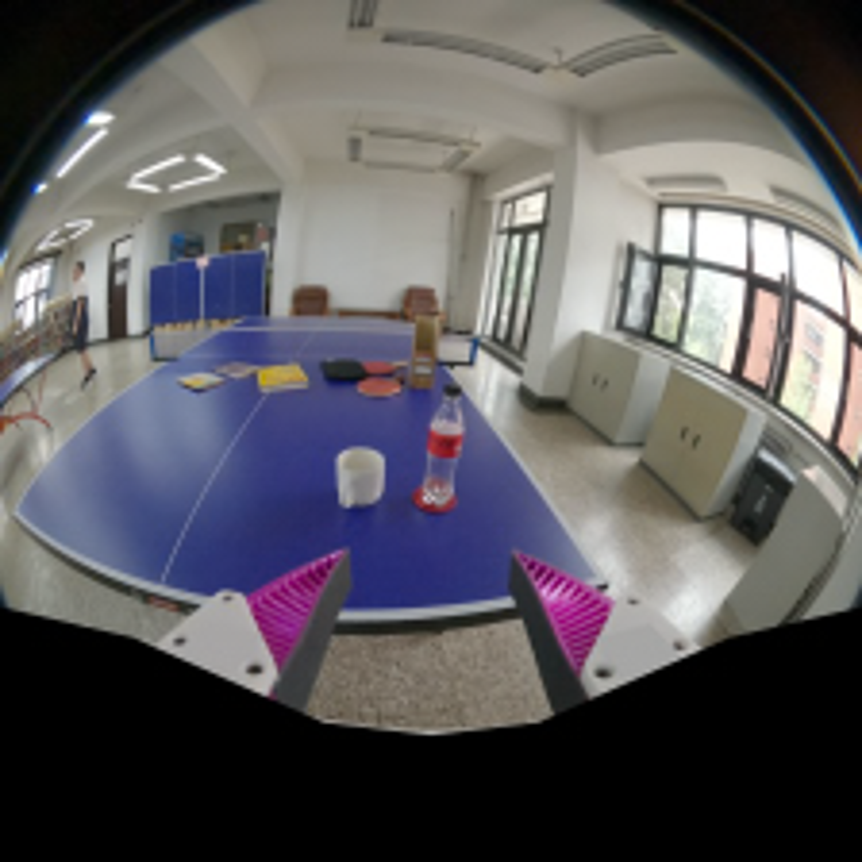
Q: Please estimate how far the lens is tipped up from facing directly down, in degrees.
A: 65 deg
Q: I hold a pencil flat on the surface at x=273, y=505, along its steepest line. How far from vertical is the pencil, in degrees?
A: 90 deg
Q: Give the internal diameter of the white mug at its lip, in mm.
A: 82 millimetres
